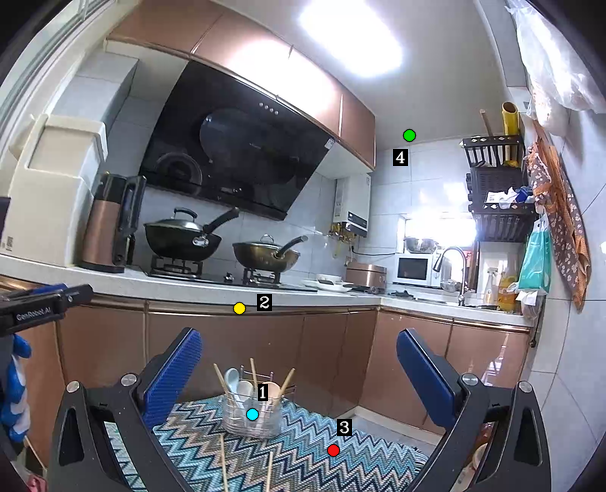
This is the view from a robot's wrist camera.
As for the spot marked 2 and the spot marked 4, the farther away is the spot marked 4.
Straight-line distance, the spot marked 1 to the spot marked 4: 218cm.
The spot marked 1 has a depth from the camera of 44cm.
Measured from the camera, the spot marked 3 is 42cm away.
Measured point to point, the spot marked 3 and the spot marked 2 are 48cm apart.
